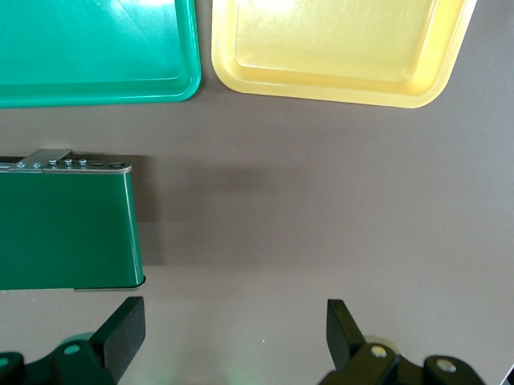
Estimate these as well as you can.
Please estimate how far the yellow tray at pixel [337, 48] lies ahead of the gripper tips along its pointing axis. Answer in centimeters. 20.6
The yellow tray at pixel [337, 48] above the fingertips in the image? yes
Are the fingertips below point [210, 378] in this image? no
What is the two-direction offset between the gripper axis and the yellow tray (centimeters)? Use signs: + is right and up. (10.1, 20.0)
